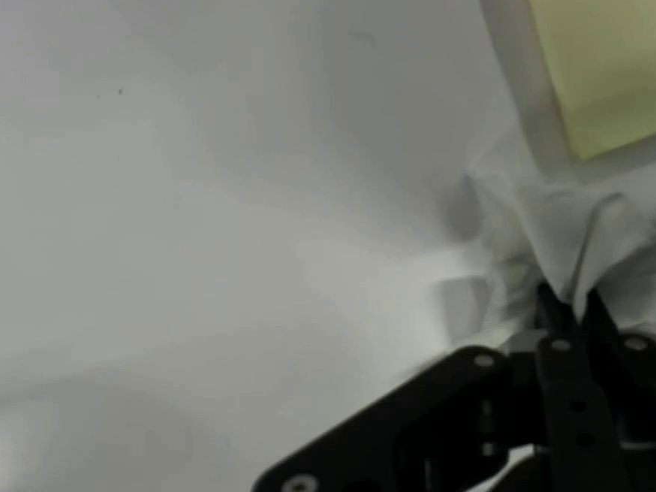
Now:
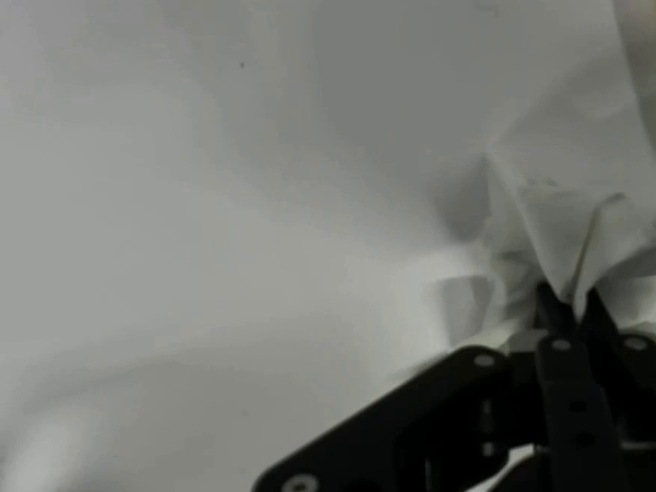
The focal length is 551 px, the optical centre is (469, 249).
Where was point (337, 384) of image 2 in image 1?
[243, 404]
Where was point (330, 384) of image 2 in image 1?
[236, 403]
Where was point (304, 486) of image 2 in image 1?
on the gripper
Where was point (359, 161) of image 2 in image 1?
[247, 185]
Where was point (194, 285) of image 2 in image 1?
[91, 307]
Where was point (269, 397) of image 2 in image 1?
[175, 416]
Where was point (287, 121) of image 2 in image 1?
[171, 147]
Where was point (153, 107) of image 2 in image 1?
[34, 133]
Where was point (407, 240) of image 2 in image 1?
[302, 263]
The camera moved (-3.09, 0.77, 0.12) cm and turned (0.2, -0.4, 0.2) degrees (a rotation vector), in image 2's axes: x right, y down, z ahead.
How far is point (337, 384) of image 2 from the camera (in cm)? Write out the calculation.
Match in image 1: (243, 404)
Lens distortion: small
Without the rotation = (243, 404) rotated by (-0.2, 0.4, -0.2) degrees = (248, 406)
Disparity in x = 248 - 337 = -89 px
Pixels from centre = 248 - 469 = -221 px
Depth = (focal length * move right - pixels from centre * move ahead) / disparity = (551 * (-3.09) - (-221) * 0.12) / (-89) = (-1702.59 - (-26.52)) / (-89) = -1676.07 / (-89) = 18.8 cm
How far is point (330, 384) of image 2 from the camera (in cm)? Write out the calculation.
Match in image 1: (236, 403)
Lens distortion: small
Without the rotation = (236, 403) rotated by (-0.2, 0.4, -0.2) degrees = (241, 405)
Disparity in x = 241 - 330 = -89 px
Pixels from centre = 241 - 469 = -228 px
Depth = (focal length * move right - pixels from centre * move ahead) / disparity = (551 * (-3.09) - (-228) * 0.12) / (-89) = (-1702.59 - (-27.36)) / (-89) = -1675.23 / (-89) = 18.8 cm
